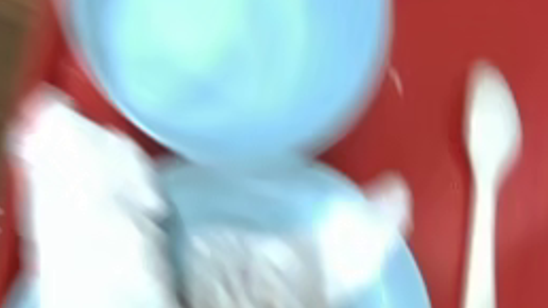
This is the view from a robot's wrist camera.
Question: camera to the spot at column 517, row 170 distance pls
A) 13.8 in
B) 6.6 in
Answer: A

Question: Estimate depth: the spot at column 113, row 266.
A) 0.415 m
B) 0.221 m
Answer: B

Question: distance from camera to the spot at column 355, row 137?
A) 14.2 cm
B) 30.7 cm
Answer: B

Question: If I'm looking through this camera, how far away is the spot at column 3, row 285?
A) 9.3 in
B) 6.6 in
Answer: A

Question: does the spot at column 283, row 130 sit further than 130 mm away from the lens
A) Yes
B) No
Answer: A

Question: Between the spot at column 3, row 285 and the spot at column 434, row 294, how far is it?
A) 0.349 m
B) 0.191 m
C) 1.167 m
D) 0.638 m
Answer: B

